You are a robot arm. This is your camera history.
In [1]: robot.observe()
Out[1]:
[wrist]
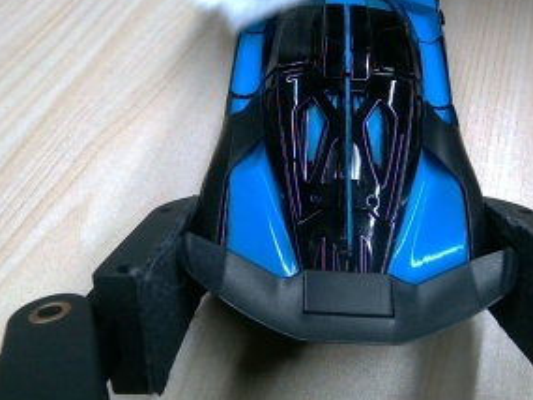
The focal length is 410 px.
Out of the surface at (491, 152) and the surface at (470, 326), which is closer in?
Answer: The surface at (470, 326).
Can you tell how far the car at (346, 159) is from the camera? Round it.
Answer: 8cm.
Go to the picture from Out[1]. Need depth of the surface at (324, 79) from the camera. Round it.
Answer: 9cm.
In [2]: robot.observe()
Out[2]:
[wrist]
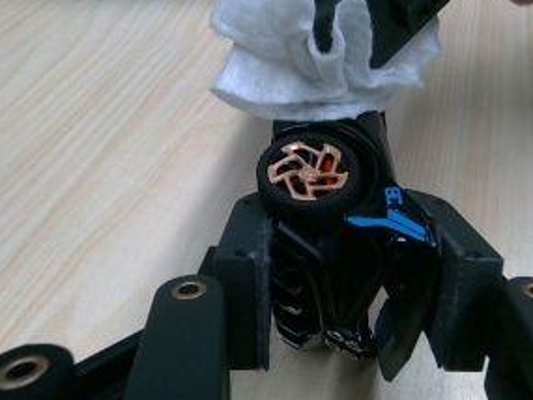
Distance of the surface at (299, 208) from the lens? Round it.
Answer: 7cm.
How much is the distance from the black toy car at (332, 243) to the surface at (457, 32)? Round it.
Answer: 21cm.
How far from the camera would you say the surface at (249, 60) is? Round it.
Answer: 9cm.
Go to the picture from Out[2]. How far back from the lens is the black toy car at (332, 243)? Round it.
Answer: 8cm.
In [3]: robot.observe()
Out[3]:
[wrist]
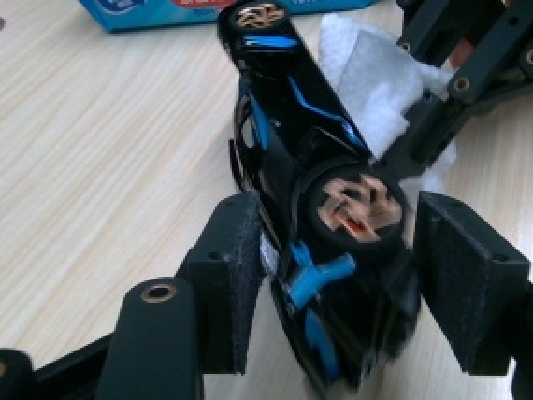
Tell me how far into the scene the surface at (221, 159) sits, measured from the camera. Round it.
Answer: 20cm.
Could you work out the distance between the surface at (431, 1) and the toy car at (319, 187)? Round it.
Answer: 10cm.
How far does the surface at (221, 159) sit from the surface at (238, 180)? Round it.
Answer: 2cm.
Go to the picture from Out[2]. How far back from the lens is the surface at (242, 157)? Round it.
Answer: 18cm.
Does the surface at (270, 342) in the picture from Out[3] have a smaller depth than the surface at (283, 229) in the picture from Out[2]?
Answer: No.
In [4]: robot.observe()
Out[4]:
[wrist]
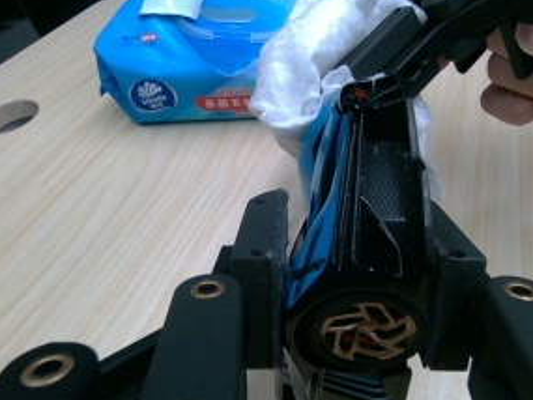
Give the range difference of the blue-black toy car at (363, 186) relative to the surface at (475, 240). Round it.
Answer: -15cm.
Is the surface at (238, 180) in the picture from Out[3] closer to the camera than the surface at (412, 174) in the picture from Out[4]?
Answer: No.
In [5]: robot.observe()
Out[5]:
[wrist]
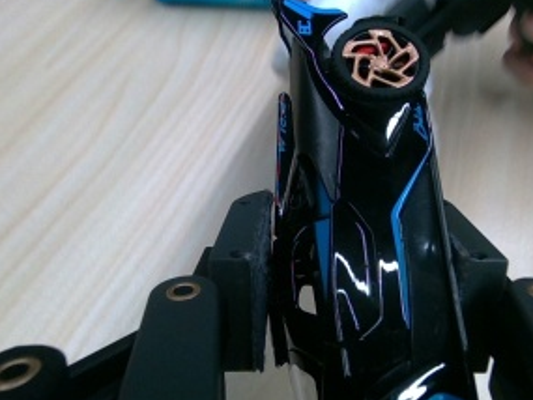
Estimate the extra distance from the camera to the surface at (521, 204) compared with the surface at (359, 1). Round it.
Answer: 8cm.
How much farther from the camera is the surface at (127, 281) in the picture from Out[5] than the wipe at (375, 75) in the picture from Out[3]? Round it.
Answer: 4cm.
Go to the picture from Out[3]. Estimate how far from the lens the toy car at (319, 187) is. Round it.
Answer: 9cm.
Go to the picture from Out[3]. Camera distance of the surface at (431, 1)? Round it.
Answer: 14cm.
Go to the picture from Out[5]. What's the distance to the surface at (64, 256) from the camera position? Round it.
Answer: 18cm.
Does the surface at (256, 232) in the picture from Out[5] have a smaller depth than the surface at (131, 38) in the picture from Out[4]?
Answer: Yes.
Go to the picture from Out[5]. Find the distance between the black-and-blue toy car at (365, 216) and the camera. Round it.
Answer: 7cm.
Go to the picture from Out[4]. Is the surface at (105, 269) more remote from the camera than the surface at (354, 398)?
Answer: Yes.
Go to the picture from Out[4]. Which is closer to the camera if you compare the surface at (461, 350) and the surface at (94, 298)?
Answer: The surface at (461, 350).
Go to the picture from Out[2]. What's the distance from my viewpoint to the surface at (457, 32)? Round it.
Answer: 23cm.
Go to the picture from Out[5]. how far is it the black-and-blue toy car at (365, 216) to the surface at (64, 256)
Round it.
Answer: 15cm.
